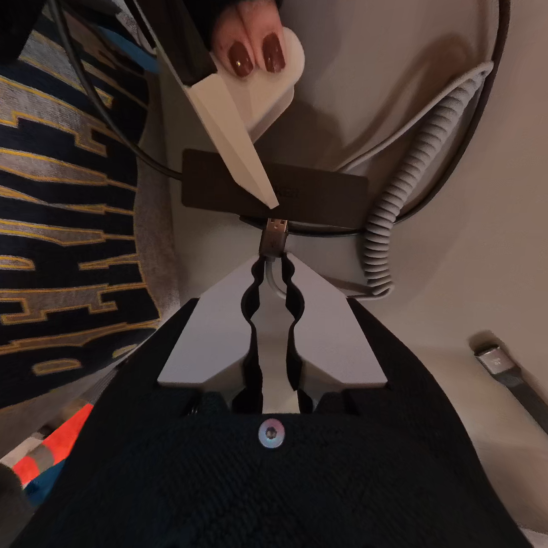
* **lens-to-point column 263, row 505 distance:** 4.1 cm
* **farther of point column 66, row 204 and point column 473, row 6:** point column 66, row 204
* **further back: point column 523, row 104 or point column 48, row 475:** point column 48, row 475
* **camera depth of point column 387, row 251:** 16.6 cm
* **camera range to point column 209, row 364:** 6.9 cm
